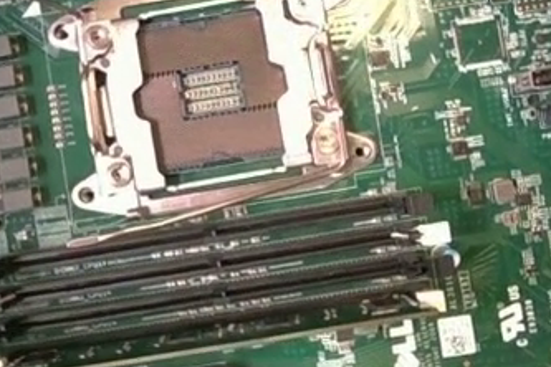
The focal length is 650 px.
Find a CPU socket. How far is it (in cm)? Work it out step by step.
Pixel: (210, 90)
Edge pixels: (88, 114), (333, 75)
Size in pixels = sqrt((333 - 88)^2 + (114 - 75)^2) = 248 px
Physical size ≈ 8.3 cm
Distance = focal length * physical size / size in pixels = 650 * 8.3 / 248 = 21.8 cm
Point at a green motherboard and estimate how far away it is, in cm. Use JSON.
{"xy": [479, 38], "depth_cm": 22.0}
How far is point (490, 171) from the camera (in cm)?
21.9
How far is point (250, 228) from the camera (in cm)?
21.7
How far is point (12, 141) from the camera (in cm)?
21.7
